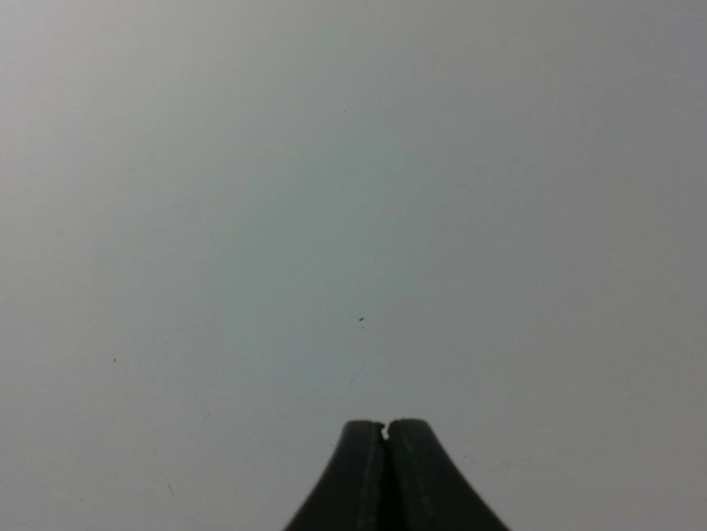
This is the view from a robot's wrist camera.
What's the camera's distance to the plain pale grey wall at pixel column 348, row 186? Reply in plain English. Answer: In camera coordinates, the plain pale grey wall at pixel column 348, row 186 has a depth of 25.6 in.
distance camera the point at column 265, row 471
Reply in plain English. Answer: The point at column 265, row 471 is at a depth of 26.8 in.
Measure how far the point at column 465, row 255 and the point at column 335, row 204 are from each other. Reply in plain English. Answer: Measured point to point, the point at column 465, row 255 and the point at column 335, row 204 are 5.0 in apart.
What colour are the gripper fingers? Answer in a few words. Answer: Black or very dark grey
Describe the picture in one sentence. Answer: Two dark gripper fingertips point into view from the bottom edge in front of a plain, pale surface with a few small dark marks.
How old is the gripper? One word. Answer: Unknown
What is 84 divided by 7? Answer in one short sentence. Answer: 84 divided by 7 is 12.
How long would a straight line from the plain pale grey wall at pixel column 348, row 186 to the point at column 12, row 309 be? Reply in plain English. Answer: distance from the plain pale grey wall at pixel column 348, row 186 to the point at column 12, row 309 is roughly 15.2 in
